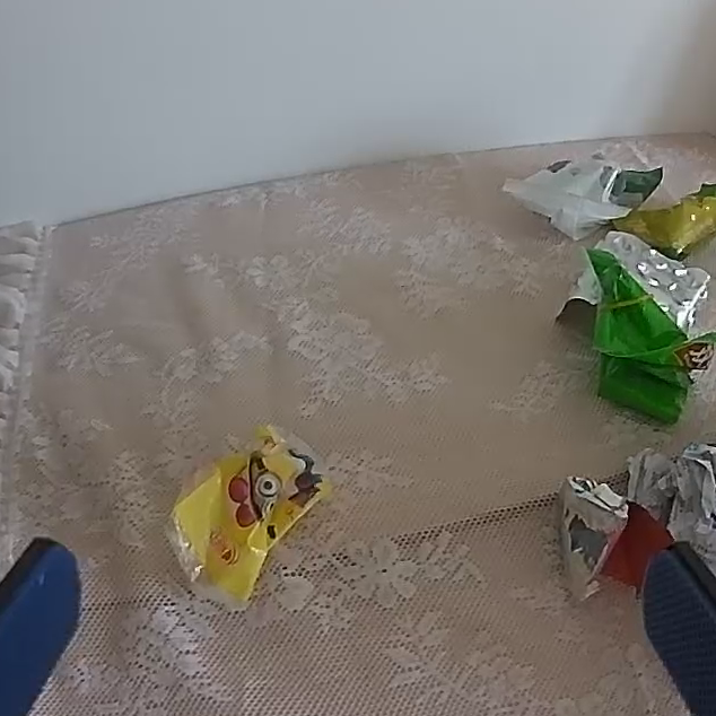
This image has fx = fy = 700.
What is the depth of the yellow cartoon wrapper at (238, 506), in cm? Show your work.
Actual span ~ 4.5 cm
Endpoints: (197, 474), (280, 539)
Apparent span = sqrt((280 - 197)**2 + (539 - 474)**2) = 105 px
Depth = focal length * actual span / apparent span = 700 * 4.5 / 105 = 30.0 cm
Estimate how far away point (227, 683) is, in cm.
26.7
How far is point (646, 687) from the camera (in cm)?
26.4
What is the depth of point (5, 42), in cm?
36.6
